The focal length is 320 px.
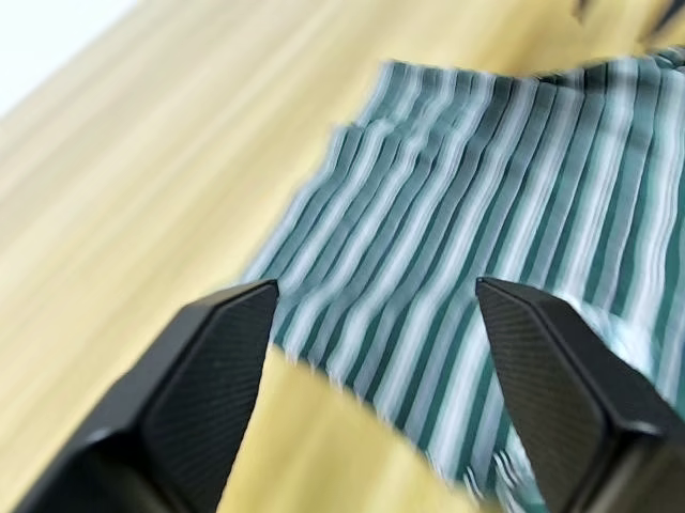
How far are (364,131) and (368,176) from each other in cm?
5.1

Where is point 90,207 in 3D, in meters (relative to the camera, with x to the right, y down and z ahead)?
(-0.273, -0.070, 0.337)

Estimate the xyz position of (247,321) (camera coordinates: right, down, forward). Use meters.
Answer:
(-0.026, 0.011, 0.078)

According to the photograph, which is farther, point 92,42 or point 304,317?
point 92,42

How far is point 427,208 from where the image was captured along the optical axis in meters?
0.243

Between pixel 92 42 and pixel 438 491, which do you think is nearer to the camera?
pixel 438 491

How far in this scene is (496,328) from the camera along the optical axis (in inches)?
3.47

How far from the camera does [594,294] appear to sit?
19.2cm

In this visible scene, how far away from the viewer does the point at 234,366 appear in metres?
0.072

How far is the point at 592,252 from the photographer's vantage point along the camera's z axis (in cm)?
20.2

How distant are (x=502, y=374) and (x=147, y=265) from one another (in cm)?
29.7

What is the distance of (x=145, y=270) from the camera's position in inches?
11.04

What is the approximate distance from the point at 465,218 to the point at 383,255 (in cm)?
6.4

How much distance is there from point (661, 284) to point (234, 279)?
278 millimetres

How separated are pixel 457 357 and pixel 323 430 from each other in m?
0.093

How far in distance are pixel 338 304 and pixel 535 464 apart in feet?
0.532

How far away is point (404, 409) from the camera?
0.187 metres

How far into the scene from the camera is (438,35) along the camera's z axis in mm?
332

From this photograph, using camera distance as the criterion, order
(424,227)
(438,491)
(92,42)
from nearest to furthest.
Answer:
(438,491)
(424,227)
(92,42)

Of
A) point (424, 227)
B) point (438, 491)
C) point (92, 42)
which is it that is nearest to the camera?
point (438, 491)

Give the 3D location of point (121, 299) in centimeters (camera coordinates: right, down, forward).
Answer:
(-19.5, 2.1, 27.3)

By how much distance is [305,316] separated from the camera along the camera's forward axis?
22.4 cm
